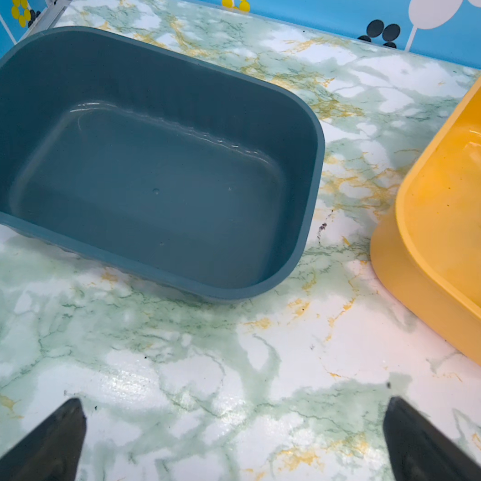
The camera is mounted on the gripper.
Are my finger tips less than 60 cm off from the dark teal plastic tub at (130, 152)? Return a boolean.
True
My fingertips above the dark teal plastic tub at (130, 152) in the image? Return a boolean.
False
